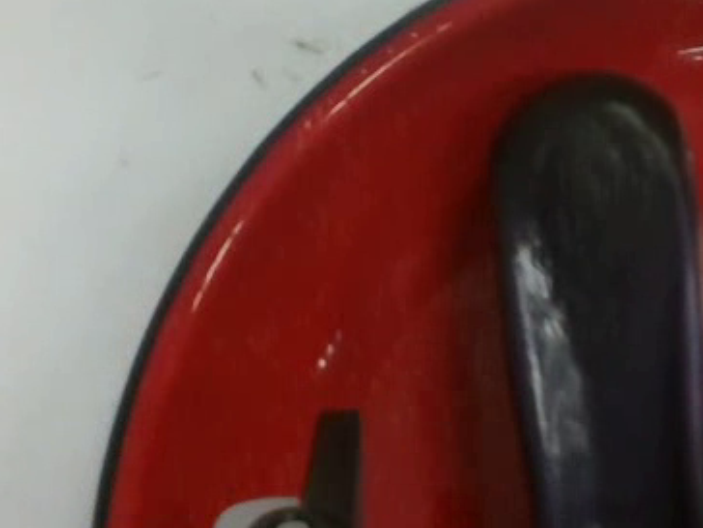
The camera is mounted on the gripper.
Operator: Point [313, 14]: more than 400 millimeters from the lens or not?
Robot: Nope
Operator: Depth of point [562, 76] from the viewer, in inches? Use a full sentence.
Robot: Measured from the camera, point [562, 76] is 8.9 inches away.
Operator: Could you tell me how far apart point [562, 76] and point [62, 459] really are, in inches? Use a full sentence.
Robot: The actual distance between point [562, 76] and point [62, 459] is close to 5.2 inches.
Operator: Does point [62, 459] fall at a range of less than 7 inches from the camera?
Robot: Nope
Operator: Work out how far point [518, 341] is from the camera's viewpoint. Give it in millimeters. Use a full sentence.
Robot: Looking through the camera, point [518, 341] is about 210 millimeters away.
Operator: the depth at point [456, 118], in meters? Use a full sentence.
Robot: In camera coordinates, point [456, 118] has a depth of 0.227 meters.
